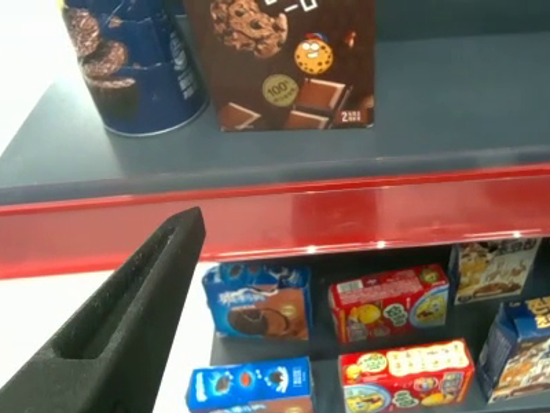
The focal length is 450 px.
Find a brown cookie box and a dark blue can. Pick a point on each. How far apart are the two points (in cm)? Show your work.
Brown cookie box: pixel (281, 62), depth ≈ 22.9 cm
Dark blue can: pixel (129, 57), depth ≈ 23.1 cm
Offset in the image plane ≈ 7.9 cm
Depth offset = 23.1 − 22.9 = 0.2 cm
Distance = √(offset in the image plane² + depth offset²) = √(7.9² + 0.2²) = 7.9 cm
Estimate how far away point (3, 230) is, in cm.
23.6
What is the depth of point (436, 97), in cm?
27.3
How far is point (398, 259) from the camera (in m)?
0.588
